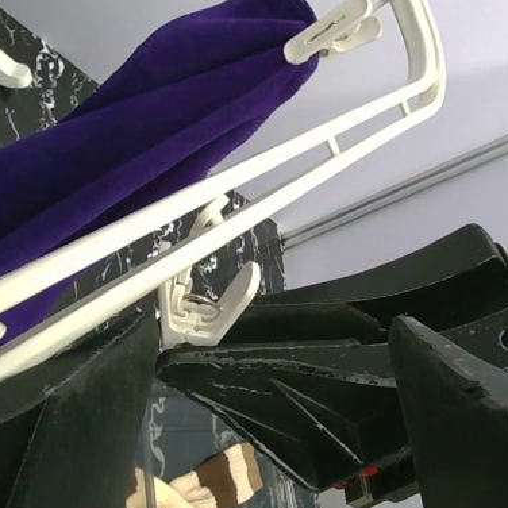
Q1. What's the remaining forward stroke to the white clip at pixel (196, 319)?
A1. Approx. 1.3 cm.

